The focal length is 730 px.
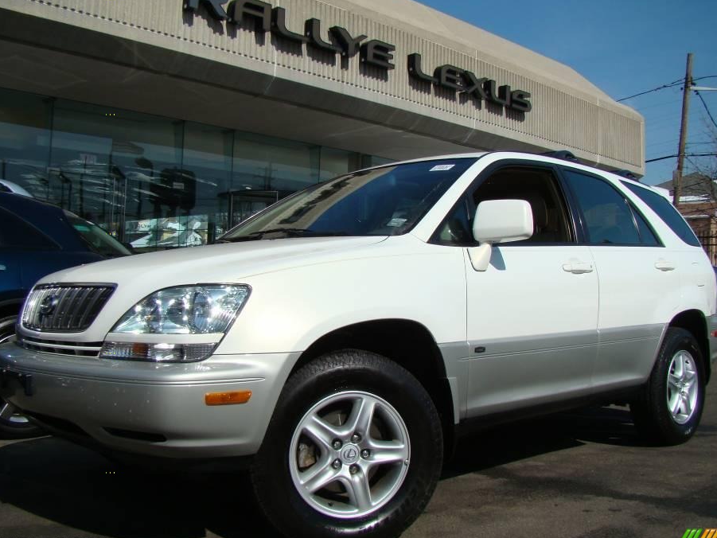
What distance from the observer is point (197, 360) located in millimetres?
2663

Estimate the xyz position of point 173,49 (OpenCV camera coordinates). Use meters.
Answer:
(-2.70, -3.19, 10.52)

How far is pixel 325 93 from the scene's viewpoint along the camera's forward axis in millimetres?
12531

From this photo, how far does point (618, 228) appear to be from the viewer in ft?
15.6

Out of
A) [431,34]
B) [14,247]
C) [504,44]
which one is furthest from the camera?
[504,44]

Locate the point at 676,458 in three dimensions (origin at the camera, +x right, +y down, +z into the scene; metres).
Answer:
(2.03, 1.21, 4.68)

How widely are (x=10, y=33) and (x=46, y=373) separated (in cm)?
824

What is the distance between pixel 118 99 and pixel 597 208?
10.1 m

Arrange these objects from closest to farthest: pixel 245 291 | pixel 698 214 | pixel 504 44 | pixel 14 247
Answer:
pixel 245 291
pixel 14 247
pixel 504 44
pixel 698 214

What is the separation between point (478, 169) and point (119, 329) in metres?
2.07

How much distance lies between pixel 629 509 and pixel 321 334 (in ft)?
6.14

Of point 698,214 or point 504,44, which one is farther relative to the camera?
point 698,214

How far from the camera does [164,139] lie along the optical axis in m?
14.0

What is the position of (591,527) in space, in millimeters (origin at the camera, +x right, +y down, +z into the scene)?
(1059, 1173, 3324)

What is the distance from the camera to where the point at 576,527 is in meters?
3.32

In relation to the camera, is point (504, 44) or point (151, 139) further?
point (504, 44)

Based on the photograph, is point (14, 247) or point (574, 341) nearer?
point (574, 341)

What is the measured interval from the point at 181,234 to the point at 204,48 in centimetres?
454

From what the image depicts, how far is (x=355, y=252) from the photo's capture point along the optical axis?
3.15m

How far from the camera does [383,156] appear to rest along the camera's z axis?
17.8m

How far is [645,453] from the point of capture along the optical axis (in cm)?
482

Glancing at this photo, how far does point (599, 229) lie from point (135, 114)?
10962 mm

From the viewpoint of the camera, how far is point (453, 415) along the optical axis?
11.3 feet
